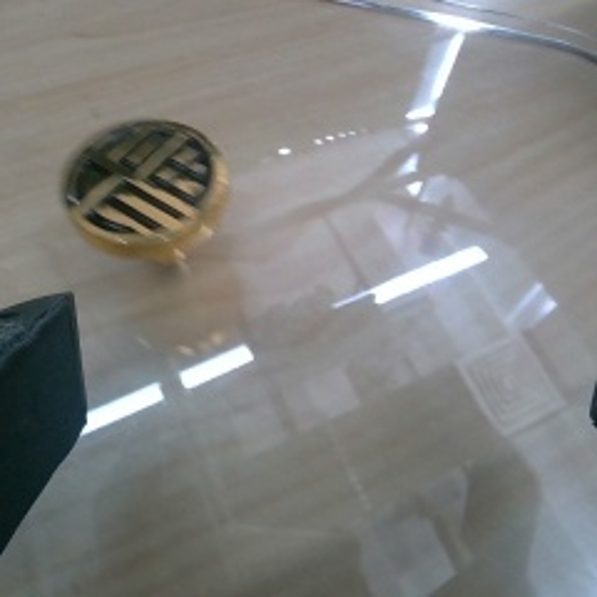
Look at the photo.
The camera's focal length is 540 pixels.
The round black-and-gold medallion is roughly 0.032 m across.
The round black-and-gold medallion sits 0.109 m from the camera.
